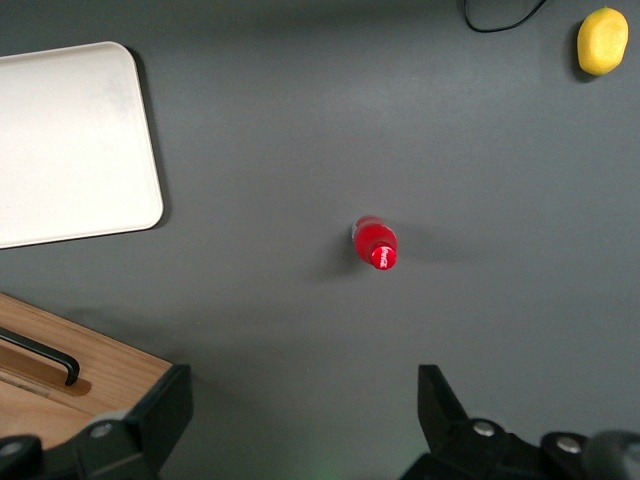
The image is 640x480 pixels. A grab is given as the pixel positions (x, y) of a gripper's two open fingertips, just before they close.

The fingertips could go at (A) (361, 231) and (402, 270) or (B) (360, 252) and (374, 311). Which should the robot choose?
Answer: A

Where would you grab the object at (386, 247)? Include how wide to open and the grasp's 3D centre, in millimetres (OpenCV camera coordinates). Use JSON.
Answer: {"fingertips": [[367, 279], [395, 226]], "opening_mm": 73, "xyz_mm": [69, 15, 466]}

